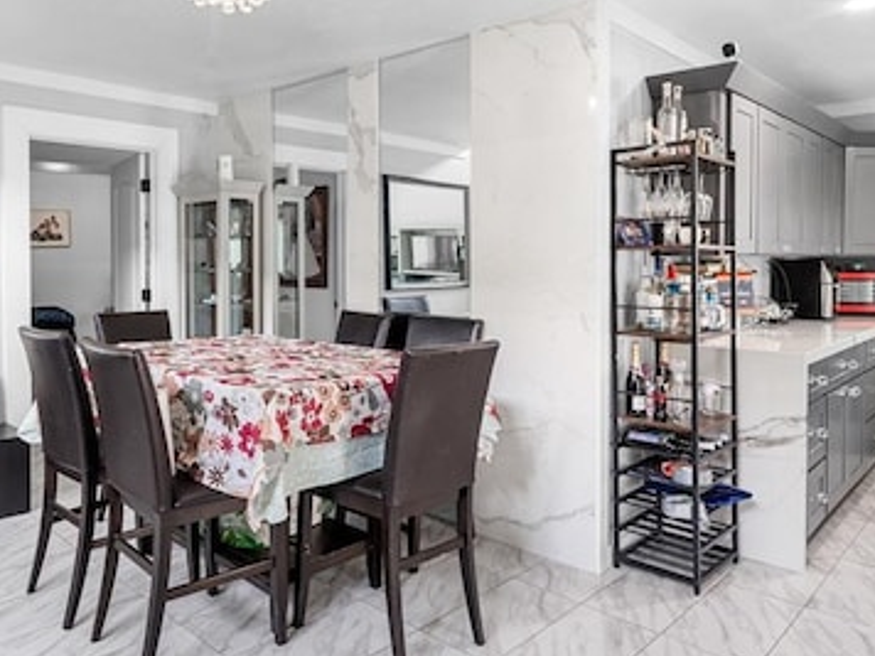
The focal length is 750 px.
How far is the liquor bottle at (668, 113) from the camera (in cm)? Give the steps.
Opposite edges: (668, 81), (663, 145)
True size: about 25.3 cm
Size in pixels = sqrt((668 - 663)^2 + (145 - 81)^2) = 64 px
Depth = focal length * true size / size in pixels = 750 * 25.3 / 64 = 296.5 cm
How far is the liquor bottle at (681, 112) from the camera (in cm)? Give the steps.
Opposite edges: (679, 85), (683, 139)
True size: about 21.5 cm
Size in pixels = sqrt((683 - 679)^2 + (139 - 85)^2) = 54 px
Depth = focal length * true size / size in pixels = 750 * 21.5 / 54 = 298.6 cm
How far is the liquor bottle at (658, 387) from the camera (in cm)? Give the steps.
Opposite edges: (659, 361), (658, 421)
True size: about 23.7 cm
Size in pixels = sqrt((659 - 658)^2 + (421 - 361)^2) = 60 px
Depth = focal length * true size / size in pixels = 750 * 23.7 / 60 = 296.2 cm
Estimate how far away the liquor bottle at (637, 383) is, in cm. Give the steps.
Opposite edges: (634, 342), (638, 415)
True size: about 29.3 cm
Size in pixels = sqrt((638 - 634)^2 + (415 - 342)^2) = 73 px
Depth = focal length * true size / size in pixels = 750 * 29.3 / 73 = 301.0 cm
